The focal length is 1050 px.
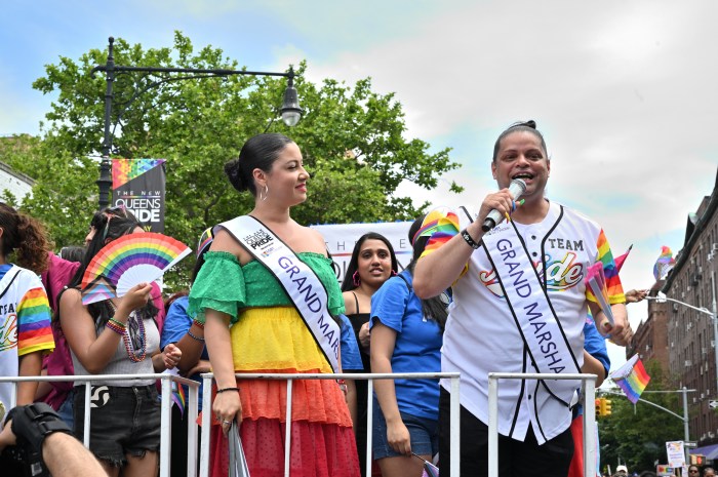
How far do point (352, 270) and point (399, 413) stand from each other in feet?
5.46

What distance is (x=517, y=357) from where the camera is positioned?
11.7 ft

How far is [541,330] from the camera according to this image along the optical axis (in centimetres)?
358

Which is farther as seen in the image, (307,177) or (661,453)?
(661,453)

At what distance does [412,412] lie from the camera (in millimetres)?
4695

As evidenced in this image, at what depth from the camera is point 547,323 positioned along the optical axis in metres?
3.57

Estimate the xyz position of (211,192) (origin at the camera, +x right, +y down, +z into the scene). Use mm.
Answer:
(-4108, -1288, 29172)

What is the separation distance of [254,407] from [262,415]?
1.6 inches

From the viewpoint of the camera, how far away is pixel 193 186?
1148 inches

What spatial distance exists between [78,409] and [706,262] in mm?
64621

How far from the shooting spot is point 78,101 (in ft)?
108

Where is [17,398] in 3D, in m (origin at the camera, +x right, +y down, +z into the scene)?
(-1.31, 0.61, 4.01)

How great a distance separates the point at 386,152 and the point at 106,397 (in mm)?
29452

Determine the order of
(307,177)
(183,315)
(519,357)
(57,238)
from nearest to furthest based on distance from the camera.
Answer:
(519,357) → (307,177) → (183,315) → (57,238)

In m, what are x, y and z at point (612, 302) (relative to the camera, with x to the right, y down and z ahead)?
(0.92, 0.23, 3.79)

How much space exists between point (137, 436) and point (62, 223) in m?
24.2

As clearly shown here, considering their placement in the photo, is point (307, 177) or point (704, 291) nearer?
point (307, 177)

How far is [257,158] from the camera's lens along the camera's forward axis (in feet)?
13.9

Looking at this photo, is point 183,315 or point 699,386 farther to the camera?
point 699,386

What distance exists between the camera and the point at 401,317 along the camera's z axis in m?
4.88

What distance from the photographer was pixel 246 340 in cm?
395

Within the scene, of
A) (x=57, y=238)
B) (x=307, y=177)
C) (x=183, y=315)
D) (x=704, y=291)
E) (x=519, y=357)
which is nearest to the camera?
(x=519, y=357)

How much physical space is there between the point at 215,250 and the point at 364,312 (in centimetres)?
185
